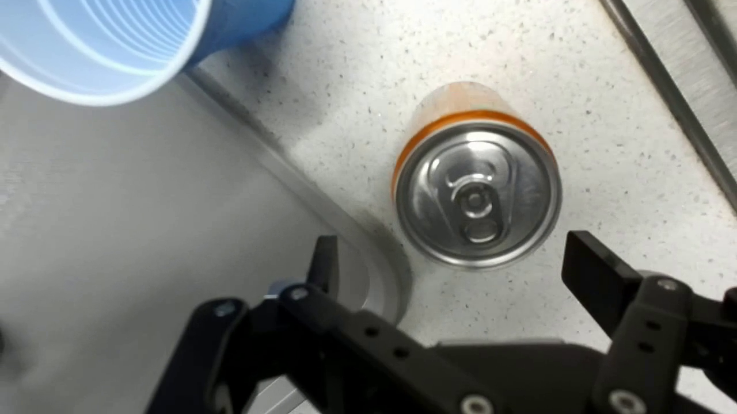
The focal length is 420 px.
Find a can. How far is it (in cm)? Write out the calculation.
Location: (477, 191)
Edges: (412, 244), (527, 124)
Span in the image = √((527 - 412)² + (244 - 124)²) = 166 px
Real span ≈ 5.5 cm
Depth = focal length × real span / span in the image = 420 × 5.5 / 166 = 13.9 cm
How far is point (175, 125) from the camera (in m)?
0.252
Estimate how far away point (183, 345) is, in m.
0.092
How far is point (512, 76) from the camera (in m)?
0.218
